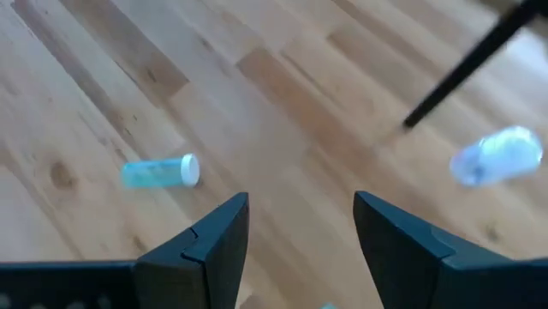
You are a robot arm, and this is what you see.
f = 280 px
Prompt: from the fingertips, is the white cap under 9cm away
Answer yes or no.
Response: No.

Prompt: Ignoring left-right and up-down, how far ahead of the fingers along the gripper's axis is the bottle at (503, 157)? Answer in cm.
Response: 9.2

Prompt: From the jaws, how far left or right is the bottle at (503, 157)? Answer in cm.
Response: 15.2 to the right

